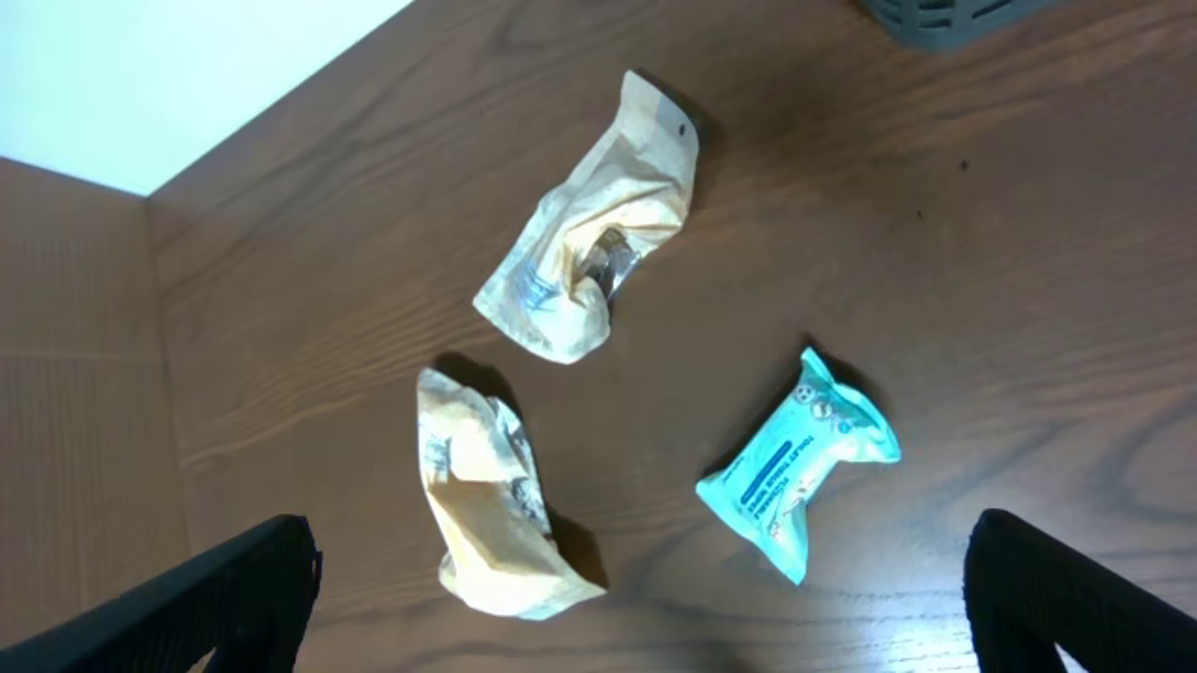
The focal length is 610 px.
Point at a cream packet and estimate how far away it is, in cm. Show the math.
Pixel: (608, 215)
Edge pixels: (521, 345), (681, 110)
Apparent span = √((681 − 521)² + (345 − 110)²) = 284 px
Physical span ≈ 20.6 cm
Depth = focal length × physical span ÷ apparent span = 610 × 20.6 ÷ 284 = 44.2 cm
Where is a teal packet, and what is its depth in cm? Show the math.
Pixel: (825, 429)
Edge pixels: (745, 537), (861, 392)
Apparent span = √((861 − 745)² + (537 − 392)²) = 186 px
Physical span ≈ 11.2 cm
Depth = focal length × physical span ÷ apparent span = 610 × 11.2 ÷ 186 = 36.7 cm
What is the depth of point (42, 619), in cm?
54.1
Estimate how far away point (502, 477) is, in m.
0.478
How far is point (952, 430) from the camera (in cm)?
36.5
